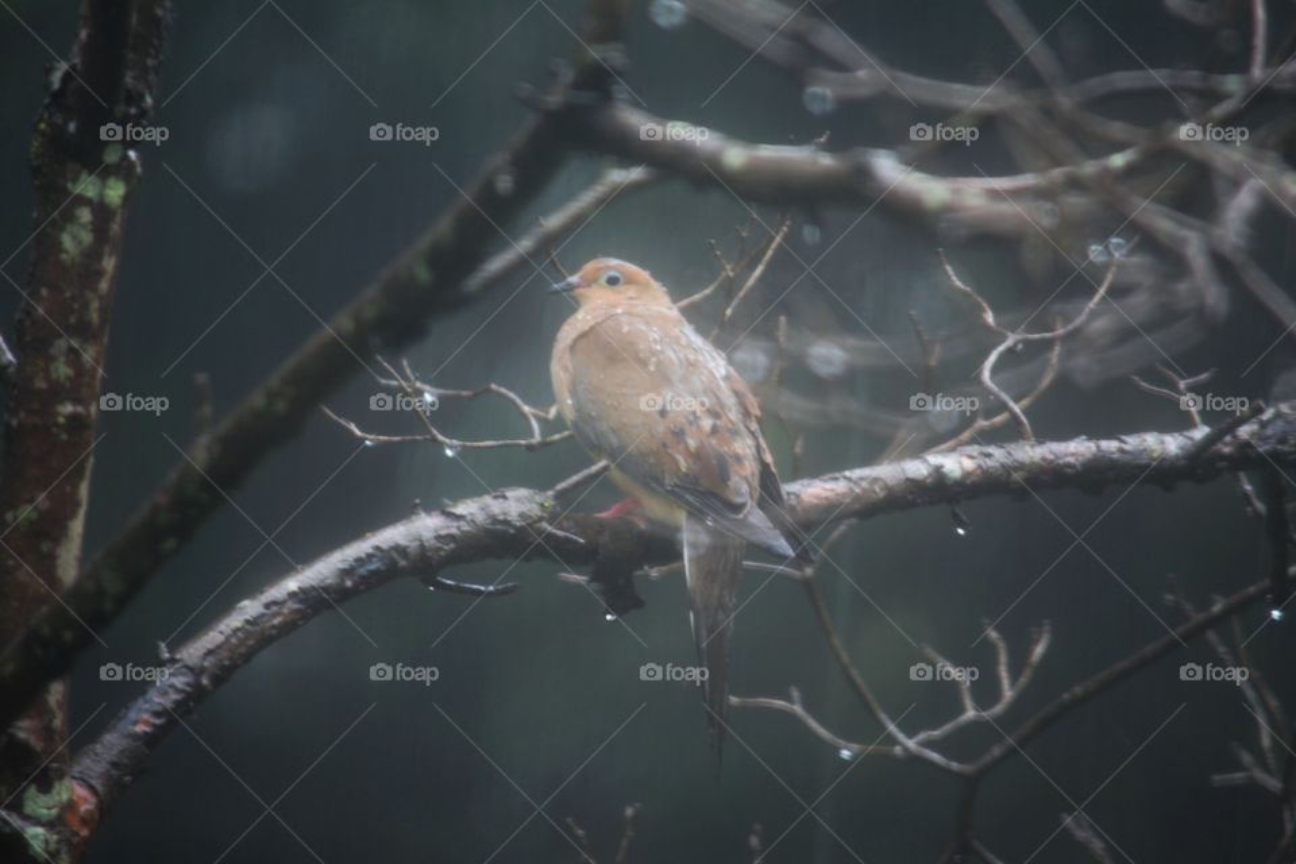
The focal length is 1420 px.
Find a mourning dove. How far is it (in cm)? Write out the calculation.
Position in the image: (671, 440)
Edges: (598, 258), (720, 740)
Apparent span = √((720 - 598)² + (740 - 258)²) = 497 px
Actual span ≈ 26.0 cm
Distance = focal length × actual span / apparent span = 1420 × 26.0 / 497 = 74.3 cm
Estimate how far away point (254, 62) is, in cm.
73.9
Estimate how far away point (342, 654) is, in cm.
72.4
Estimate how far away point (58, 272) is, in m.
0.61
